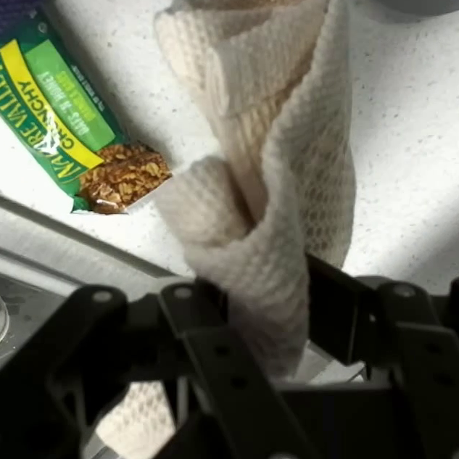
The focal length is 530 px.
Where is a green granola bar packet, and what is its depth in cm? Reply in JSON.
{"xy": [21, 68], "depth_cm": 21.4}
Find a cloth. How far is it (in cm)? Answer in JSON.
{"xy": [256, 207], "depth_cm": 14.1}
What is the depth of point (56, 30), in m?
0.218
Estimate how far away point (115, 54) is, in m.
0.240
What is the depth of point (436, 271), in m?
0.371
